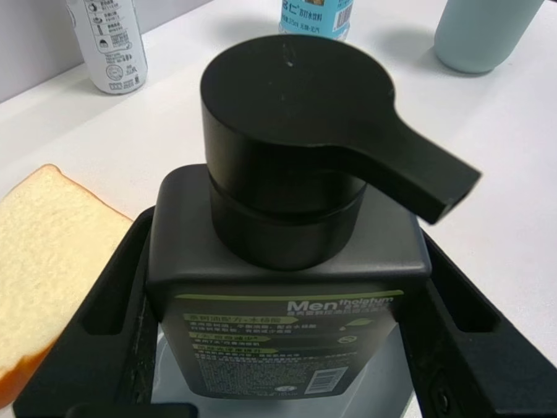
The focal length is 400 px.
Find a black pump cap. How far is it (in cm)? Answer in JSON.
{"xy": [308, 135], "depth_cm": 6.2}
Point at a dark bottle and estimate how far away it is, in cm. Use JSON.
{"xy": [289, 255], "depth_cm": 8.2}
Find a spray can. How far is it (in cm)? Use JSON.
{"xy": [104, 17], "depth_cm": 28.6}
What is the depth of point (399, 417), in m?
0.18
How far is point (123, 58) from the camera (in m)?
0.32
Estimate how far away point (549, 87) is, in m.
0.34
